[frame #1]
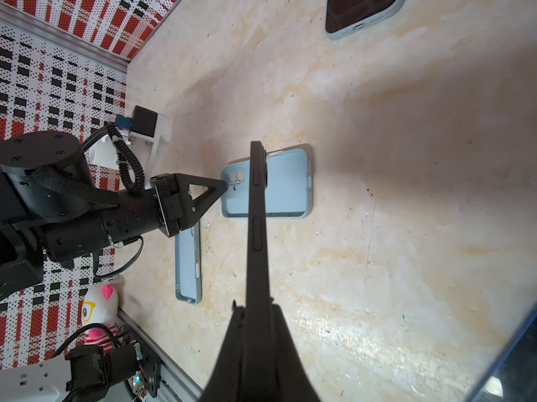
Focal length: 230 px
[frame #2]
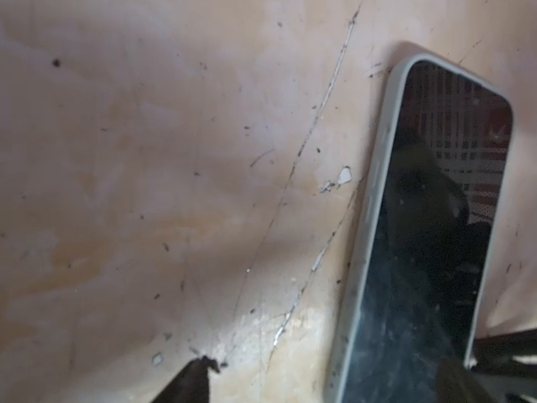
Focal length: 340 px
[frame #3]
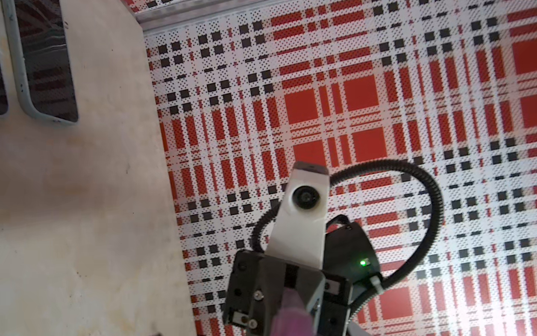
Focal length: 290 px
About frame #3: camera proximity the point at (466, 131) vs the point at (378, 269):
The point at (378, 269).
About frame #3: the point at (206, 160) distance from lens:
0.699 m.
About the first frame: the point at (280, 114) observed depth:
0.284 m.
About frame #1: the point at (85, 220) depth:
0.224 m.
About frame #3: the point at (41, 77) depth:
0.260 m.
